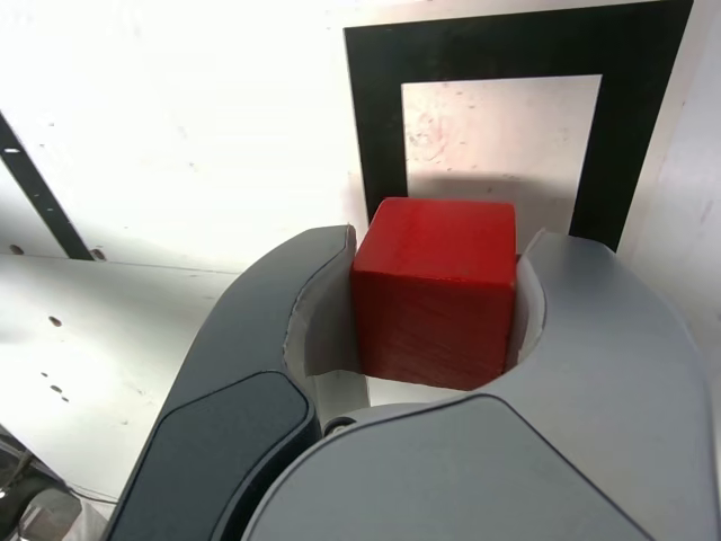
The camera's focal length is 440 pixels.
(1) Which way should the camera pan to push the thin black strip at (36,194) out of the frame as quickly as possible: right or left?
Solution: right
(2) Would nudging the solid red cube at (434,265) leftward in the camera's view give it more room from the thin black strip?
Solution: no
